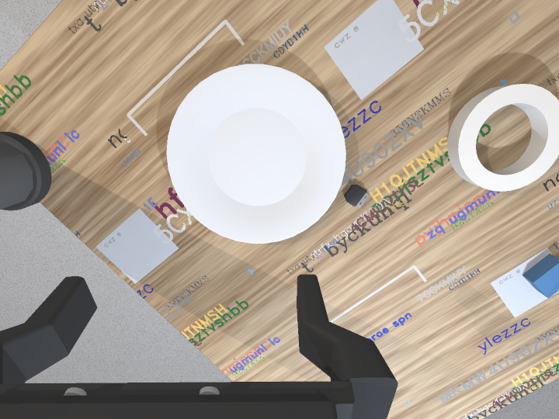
<question>How far in front of the tool tip does the plate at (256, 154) sit along the gripper's pointing direction, ignoring sideways offset in m? Return JSON.</question>
<answer>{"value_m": 0.256}</answer>
<question>How far does the roll of tape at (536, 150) sit from the gripper fingertips in m? Return JSON.</question>
<answer>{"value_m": 0.406}</answer>
<question>What's the lateral misalignment of the plate relative to the jaws in m? Return JSON. Count left as positive.</question>
<answer>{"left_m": -0.009}</answer>
<question>What left-right shift would put the TCP in line with the plug in m? Return JSON. Use signs: + is left.</question>
<answer>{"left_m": -0.127}</answer>
<question>In which lateral direction, left or right, does the surface at (343, 259) sit relative to the gripper? Return JSON.</question>
<answer>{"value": "right"}</answer>
<question>Distance, please: fingertips to the surface at (51, 90). (Unit: m) Return JSON.</question>
<answer>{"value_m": 0.354}</answer>
<question>What's the sideways correction so the jaws line up with the surface at (403, 234) in m? Return JSON. Use signs: + is left.</question>
<answer>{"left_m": -0.191}</answer>
